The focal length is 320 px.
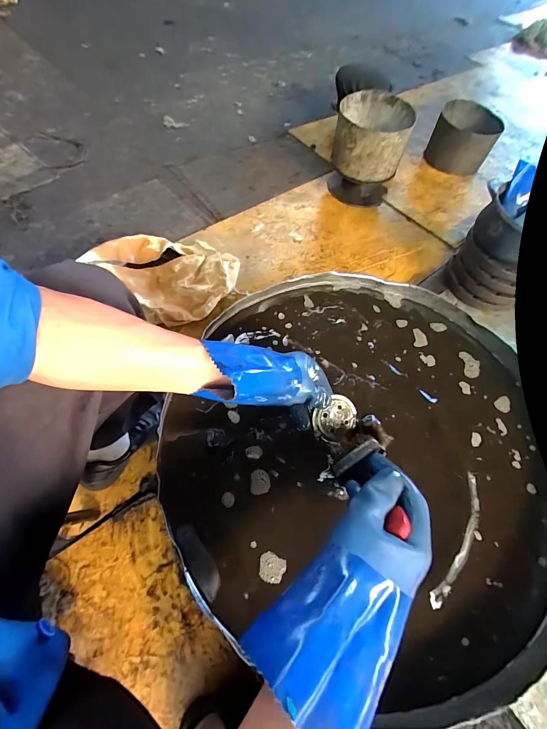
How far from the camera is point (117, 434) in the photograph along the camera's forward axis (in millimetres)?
635

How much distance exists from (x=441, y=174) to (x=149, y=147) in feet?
4.157

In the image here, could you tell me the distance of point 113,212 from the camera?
1.221 meters

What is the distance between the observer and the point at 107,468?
2.275 feet

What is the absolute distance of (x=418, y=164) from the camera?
146.5cm

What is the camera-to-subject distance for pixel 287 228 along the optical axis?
125.2 cm

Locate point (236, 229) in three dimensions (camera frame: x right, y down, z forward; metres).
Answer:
(-0.138, -0.508, 1.217)

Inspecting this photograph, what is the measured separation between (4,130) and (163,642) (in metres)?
1.828

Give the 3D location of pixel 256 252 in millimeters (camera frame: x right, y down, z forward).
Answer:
(-61, -404, 1167)

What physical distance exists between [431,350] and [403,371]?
6.9 centimetres

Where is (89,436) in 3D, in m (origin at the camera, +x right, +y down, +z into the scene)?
(-0.239, 0.094, 0.418)

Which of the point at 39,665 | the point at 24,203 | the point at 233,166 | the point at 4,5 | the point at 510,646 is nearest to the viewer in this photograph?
the point at 39,665

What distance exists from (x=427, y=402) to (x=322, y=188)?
117.4 centimetres

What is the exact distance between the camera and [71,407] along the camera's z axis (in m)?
0.393

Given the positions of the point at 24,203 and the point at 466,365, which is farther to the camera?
the point at 24,203

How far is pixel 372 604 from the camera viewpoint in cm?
24.7

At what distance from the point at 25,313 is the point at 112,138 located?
151.9cm

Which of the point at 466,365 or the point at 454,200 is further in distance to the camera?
the point at 454,200

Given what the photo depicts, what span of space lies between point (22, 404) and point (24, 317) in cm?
13.6

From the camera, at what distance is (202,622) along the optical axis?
0.654 meters

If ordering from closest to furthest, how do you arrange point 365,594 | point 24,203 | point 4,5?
point 365,594 < point 24,203 < point 4,5

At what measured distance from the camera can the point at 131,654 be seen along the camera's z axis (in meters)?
0.636
